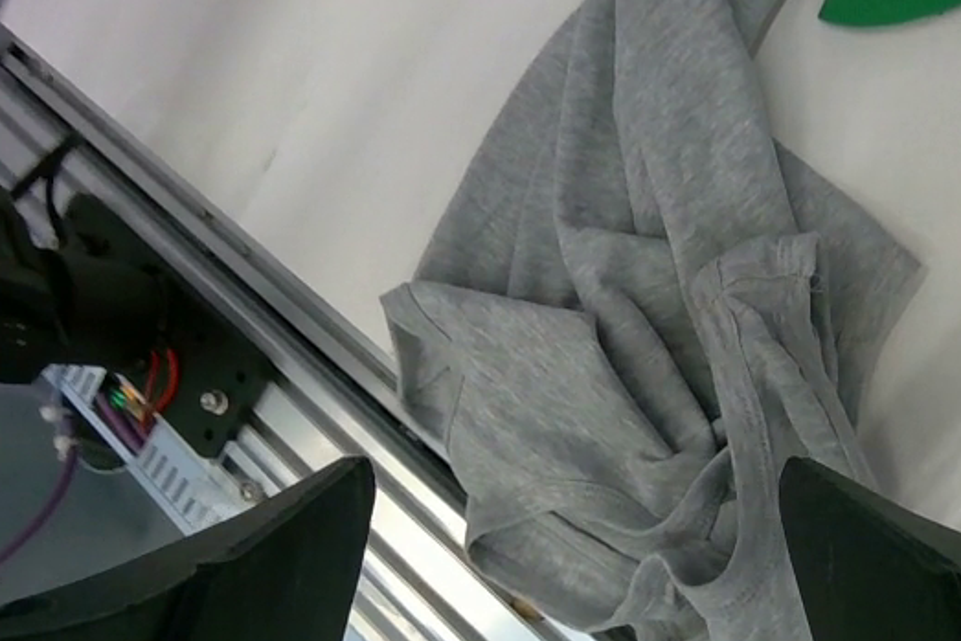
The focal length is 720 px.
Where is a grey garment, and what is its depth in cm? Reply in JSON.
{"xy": [634, 314], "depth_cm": 30.3}
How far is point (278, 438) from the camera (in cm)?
40.4
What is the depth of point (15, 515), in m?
0.48
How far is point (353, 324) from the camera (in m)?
0.39
